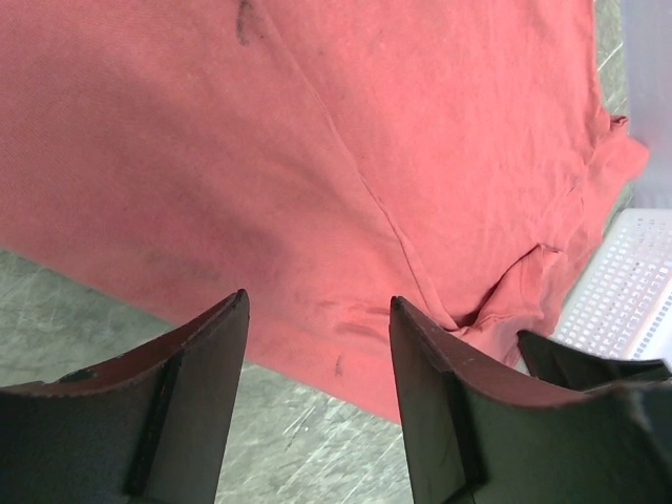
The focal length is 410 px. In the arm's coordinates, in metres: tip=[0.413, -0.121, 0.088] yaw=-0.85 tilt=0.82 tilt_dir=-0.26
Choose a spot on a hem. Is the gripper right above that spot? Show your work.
Hem: pixel (315, 315)
Going straight down, the gripper lands at: (225, 240)
Gap right in the image ≈ 0.050 m
Gap up in the image ≈ -0.063 m
Image right, in the arm's axes = (cos(yaw), sin(yaw)) = (cos(-0.85), sin(-0.85)) = (0.660, -0.751)
Image up, in the arm's axes = (-sin(yaw), cos(yaw)) = (0.751, 0.660)
Move = gap right · image right + gap up · image up = 0.050 · (0.660, -0.751) + (-0.063) · (0.751, 0.660) = (-0.014, -0.079) m
Target = tip + move = (0.413, -0.121) + (-0.014, -0.079) = (0.399, -0.200) m
Distance to move = √((-0.014)² + (-0.079)²) = 0.080 m
Lined up (within 0.02 m)? 0.080 ≥ 0.02, so no
